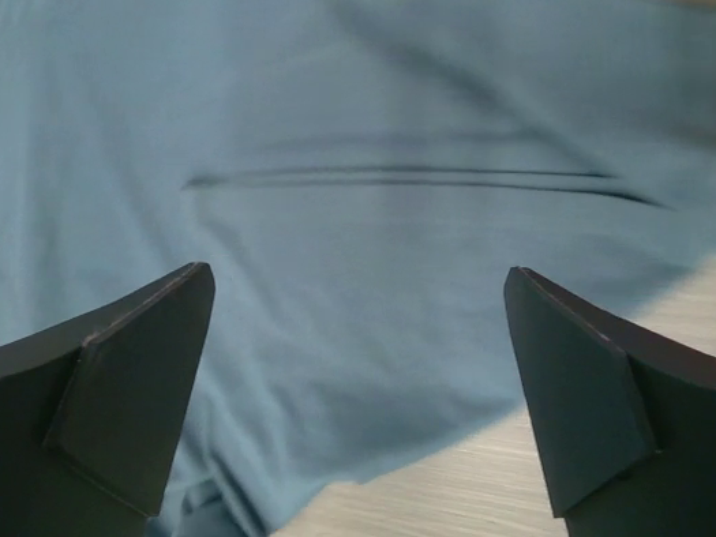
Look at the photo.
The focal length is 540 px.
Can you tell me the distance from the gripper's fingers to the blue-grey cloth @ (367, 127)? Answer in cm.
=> Distance is 17.6 cm.
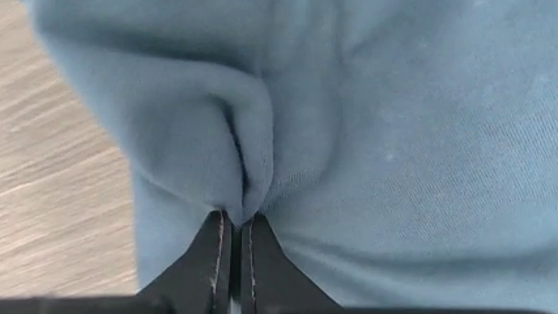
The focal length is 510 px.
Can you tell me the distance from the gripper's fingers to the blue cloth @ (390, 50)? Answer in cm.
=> Distance is 6.7 cm.
